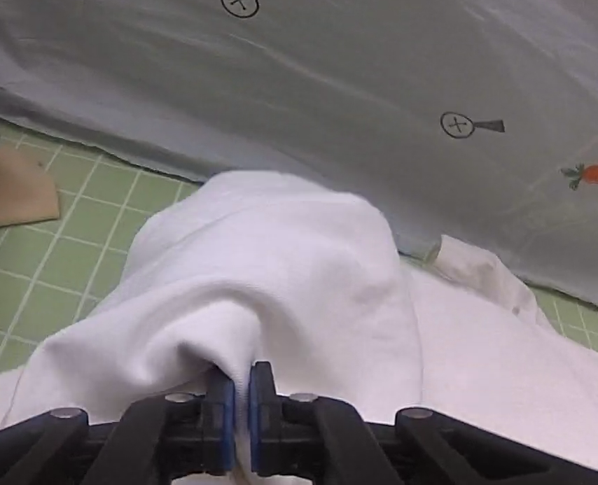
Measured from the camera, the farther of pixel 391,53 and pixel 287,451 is pixel 391,53.
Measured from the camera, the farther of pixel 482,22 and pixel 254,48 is pixel 254,48.
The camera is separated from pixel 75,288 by 33.7 centimeters.
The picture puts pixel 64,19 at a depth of 37.8 centimeters.
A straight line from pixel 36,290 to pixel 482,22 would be 35.7 centimeters long.
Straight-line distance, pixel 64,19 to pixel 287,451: 40.9 centimeters.
